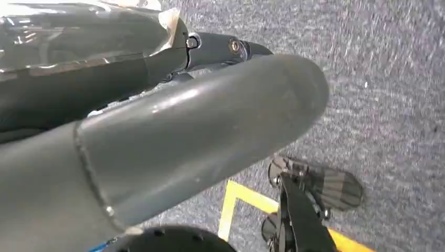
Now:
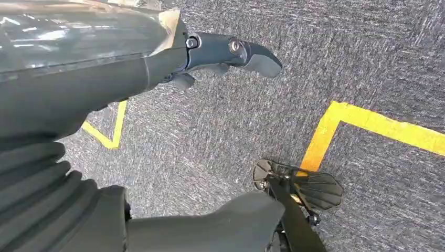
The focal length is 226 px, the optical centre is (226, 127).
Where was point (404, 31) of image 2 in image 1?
out of view
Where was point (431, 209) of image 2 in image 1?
out of view
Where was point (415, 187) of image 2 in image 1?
out of view
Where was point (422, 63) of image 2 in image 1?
out of view
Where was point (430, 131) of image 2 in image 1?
out of view
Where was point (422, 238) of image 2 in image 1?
out of view
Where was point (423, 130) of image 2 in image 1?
out of view
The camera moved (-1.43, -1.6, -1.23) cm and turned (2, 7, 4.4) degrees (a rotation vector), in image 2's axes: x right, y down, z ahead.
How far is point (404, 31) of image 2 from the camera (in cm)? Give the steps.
Same point in image 1: out of view, so can't triangulate
Depth ≈ 39.5 cm
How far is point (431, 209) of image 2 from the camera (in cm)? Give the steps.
Same point in image 1: out of view, so can't triangulate
Depth ≈ 41.4 cm
